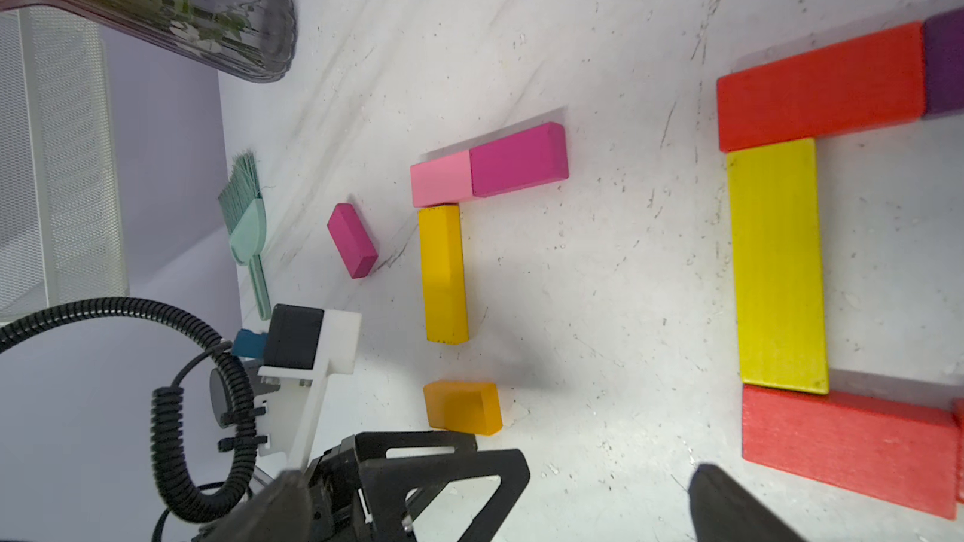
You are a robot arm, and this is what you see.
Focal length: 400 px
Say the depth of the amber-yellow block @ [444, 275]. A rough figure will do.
0.28 metres

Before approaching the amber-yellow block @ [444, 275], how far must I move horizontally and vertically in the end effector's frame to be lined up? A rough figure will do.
0.04 metres to the left, then 0.05 metres down

